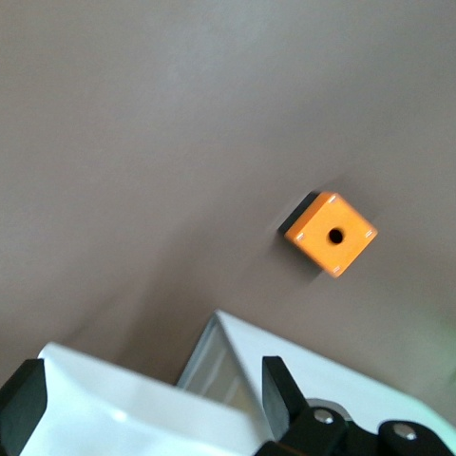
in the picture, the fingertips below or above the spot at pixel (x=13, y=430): above
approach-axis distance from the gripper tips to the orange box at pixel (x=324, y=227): 28.3 cm
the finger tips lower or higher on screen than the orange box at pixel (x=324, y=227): lower
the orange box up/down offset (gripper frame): 2.9 cm up
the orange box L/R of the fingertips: right
